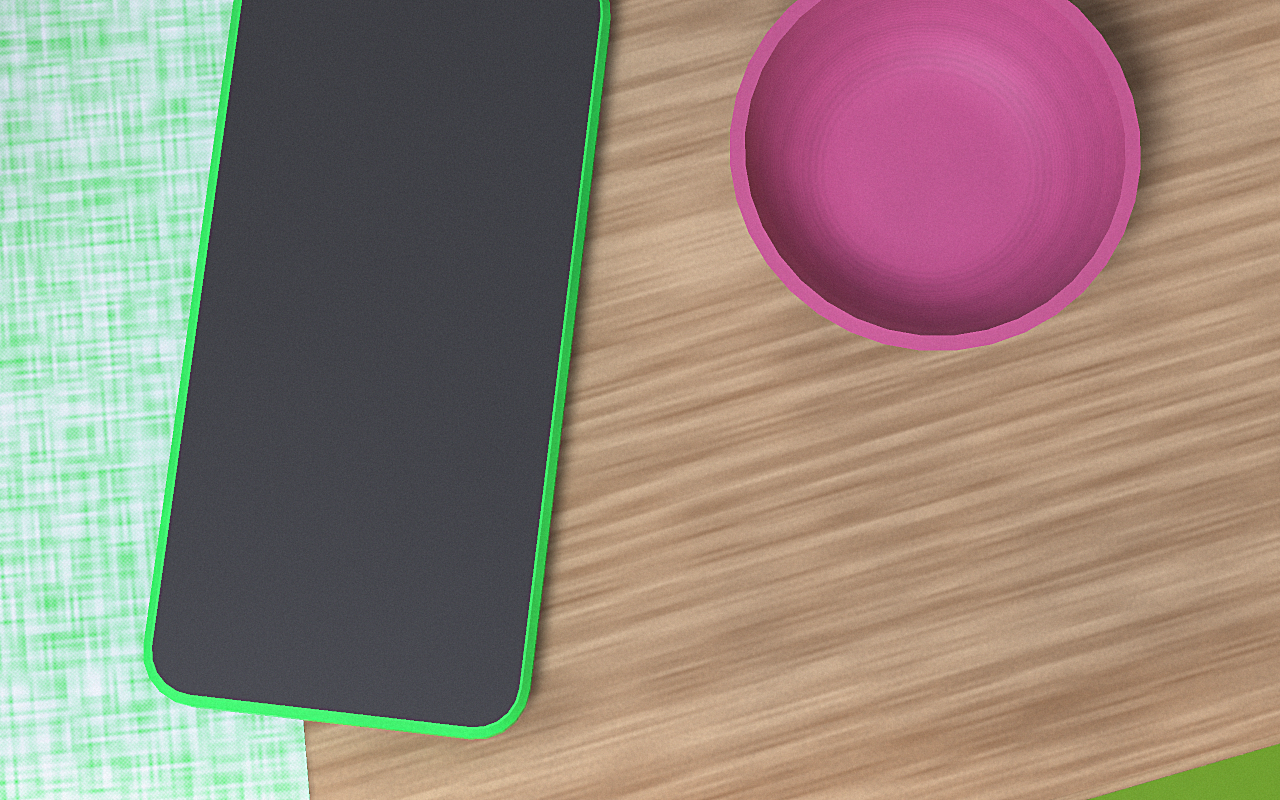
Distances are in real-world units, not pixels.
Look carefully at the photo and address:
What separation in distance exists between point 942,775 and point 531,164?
146 mm

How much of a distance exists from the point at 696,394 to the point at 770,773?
77 mm

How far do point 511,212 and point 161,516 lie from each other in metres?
0.092

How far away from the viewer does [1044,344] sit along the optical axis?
26.12 inches

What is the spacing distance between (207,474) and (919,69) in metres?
0.165

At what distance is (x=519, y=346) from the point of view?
2.146ft

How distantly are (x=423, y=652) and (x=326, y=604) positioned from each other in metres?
0.021

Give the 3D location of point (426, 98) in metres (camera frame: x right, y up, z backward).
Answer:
(-0.043, 0.061, -0.662)

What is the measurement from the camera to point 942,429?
2.167 feet

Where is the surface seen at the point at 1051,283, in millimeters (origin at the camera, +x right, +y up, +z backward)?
(81, 23, -648)

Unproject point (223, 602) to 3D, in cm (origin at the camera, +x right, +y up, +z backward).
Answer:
(-8.2, -4.0, -64.6)

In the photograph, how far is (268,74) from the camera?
2.175 ft

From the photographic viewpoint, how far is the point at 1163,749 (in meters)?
0.650

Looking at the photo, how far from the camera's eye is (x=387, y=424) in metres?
0.651

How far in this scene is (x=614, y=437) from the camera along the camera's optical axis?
2.166ft

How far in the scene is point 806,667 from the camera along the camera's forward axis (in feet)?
2.141

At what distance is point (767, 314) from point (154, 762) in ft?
0.496

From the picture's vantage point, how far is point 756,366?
66.3 centimetres
